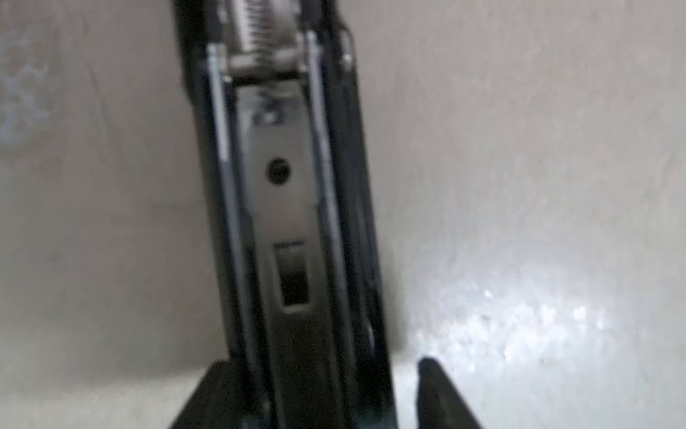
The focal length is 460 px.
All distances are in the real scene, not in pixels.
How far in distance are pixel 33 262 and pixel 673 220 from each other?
0.462ft

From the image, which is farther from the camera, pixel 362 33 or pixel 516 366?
pixel 516 366

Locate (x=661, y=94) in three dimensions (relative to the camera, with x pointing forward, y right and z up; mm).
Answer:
(98, 68, 24)

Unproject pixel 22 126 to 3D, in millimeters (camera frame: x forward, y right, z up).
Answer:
(90, -65, 17)

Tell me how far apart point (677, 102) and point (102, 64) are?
0.396 feet

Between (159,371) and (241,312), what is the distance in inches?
1.39

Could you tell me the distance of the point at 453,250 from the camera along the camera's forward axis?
0.106 meters

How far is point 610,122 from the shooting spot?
99 mm

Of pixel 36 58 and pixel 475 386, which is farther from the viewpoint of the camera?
pixel 475 386

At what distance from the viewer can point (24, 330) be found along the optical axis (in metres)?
0.104

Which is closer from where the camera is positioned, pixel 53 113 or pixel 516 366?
pixel 53 113

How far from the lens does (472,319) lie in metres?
0.112

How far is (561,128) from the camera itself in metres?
0.099

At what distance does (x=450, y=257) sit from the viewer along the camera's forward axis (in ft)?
0.350

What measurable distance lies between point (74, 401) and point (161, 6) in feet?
0.279

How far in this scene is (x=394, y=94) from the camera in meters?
0.093

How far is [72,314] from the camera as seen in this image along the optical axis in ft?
0.341

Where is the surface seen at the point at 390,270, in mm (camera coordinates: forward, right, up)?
(106, 10, -11)

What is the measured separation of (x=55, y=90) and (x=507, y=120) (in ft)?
0.307

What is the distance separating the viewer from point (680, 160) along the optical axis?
0.340 feet

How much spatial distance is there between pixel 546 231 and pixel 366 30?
0.190 ft
